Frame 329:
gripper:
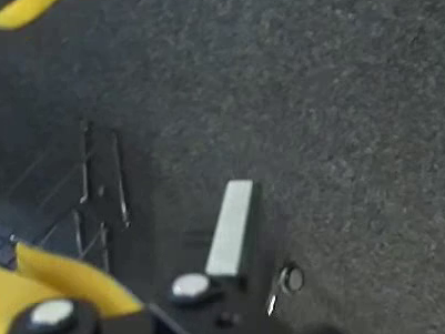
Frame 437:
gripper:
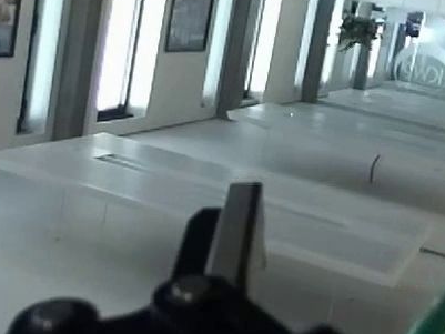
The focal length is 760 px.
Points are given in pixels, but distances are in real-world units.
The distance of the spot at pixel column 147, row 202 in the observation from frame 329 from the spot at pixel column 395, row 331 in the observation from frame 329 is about 0.83 m.
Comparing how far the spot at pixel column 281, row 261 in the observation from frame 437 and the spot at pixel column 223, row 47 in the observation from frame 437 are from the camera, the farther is the spot at pixel column 223, row 47 in the observation from frame 437.
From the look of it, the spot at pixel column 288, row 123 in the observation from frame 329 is 1.79 m from the camera.
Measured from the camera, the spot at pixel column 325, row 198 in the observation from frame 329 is 1.91 m away.
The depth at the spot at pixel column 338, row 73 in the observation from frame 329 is 1.60 m.
